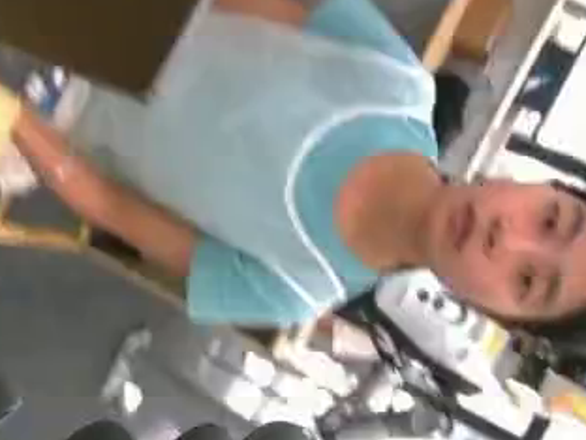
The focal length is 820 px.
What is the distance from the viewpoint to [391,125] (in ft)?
3.127

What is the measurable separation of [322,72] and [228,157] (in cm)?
14.1

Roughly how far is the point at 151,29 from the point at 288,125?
61.1 cm

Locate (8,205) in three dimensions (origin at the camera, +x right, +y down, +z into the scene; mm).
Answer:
(-776, -40, 2127)

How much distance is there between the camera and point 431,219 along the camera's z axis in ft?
2.977

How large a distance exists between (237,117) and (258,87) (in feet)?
0.135

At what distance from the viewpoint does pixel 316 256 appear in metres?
0.952

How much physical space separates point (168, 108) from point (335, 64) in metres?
0.200

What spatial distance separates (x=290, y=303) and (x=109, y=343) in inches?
100.72

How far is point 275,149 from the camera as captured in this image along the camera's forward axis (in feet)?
3.076

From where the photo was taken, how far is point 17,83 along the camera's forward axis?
2.028 ft

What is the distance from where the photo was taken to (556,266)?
2.855 feet

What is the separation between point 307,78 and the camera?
3.108 feet

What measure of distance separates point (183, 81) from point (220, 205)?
0.512ft

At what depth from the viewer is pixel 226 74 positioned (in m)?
0.958

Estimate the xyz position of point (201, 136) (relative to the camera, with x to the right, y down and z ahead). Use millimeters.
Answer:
(-110, -99, 962)

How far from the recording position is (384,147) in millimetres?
952

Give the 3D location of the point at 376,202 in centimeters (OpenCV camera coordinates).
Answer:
(8.5, -2.0, 93.5)
